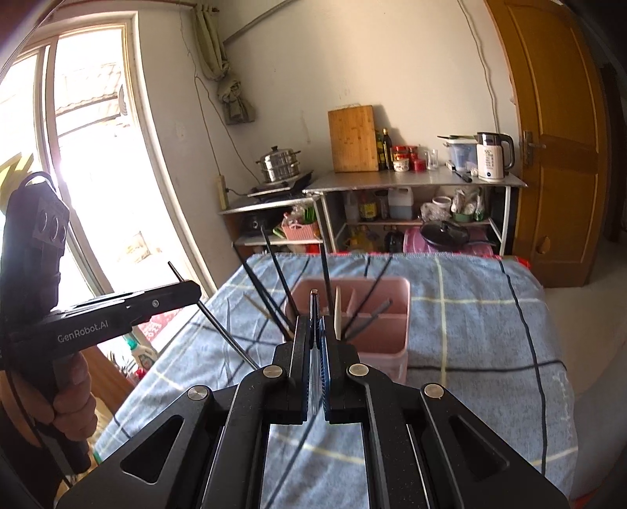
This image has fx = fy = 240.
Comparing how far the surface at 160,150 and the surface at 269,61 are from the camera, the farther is the surface at 269,61.
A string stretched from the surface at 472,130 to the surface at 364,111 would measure 0.71 m.
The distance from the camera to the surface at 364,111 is 1.28 m.
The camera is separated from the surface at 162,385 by 0.37 m.
